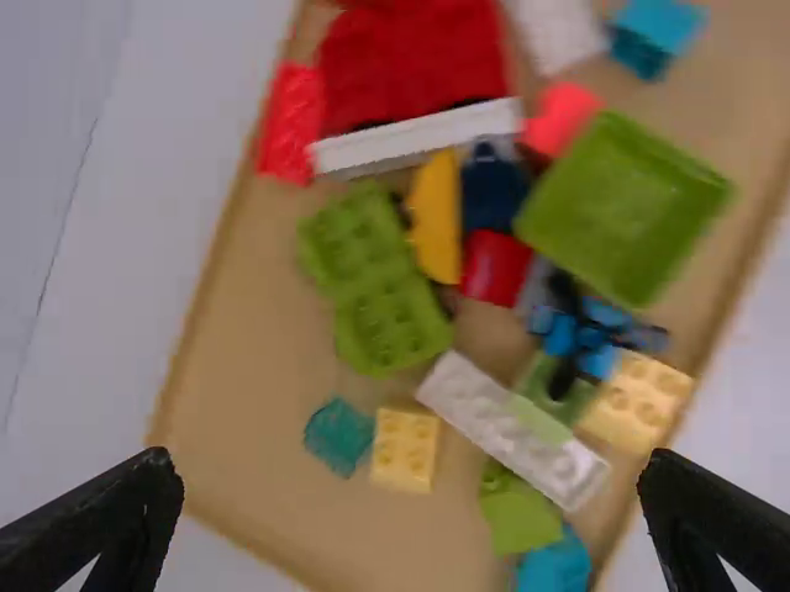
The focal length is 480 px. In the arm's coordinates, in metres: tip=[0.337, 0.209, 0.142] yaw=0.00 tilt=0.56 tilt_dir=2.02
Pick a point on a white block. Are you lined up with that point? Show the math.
White block: pixel (514, 429)
Going straight down, the gripper lands at: (488, 380)
Gap right in the image ≈ 0.012 m
Gap up in the image ≈ -0.025 m
Image right, in the arm's axes = (cos(yaw), sin(yaw)) = (cos(0.00), sin(0.00)) = (1.000, 0.000)
Image up, in the arm's axes = (-sin(yaw), cos(yaw)) = (0.000, 1.000)
Move = gap right × image right + gap up × image up = 0.012 × (1.000, 0.000) + (-0.025) × (0.000, 1.000) = (0.012, -0.025) m
Target = tip + move = (0.337, 0.209) + (0.012, -0.025) = (0.349, 0.184) m
Length of the move = √(0.012² + (-0.025)²) = 0.028 m
Lined up (within 0.02 m)? 0.028 ≥ 0.02, so no
